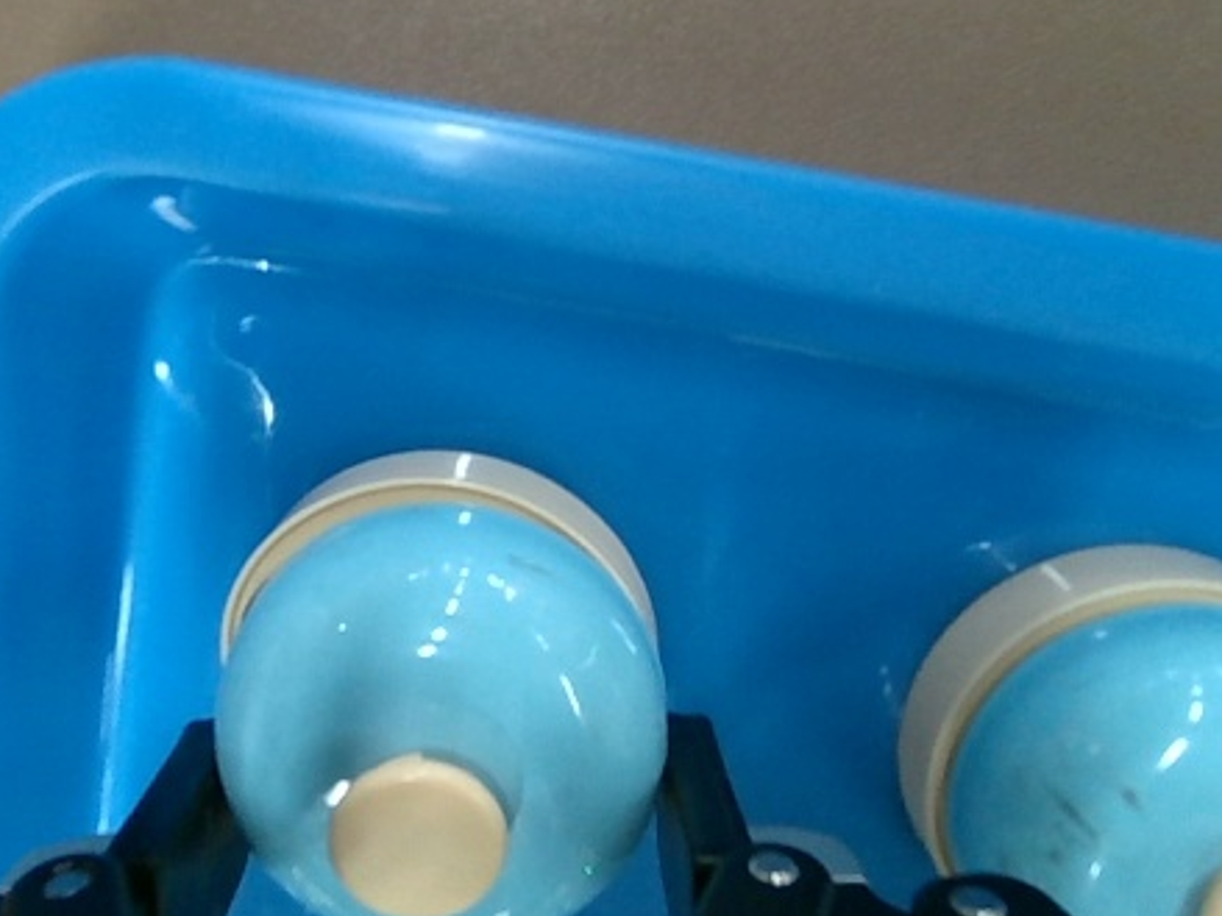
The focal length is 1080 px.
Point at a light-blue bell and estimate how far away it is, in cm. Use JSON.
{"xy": [443, 722], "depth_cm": 12.2}
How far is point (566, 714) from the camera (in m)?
0.12
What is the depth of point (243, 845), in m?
0.15
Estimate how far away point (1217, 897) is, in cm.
12.6
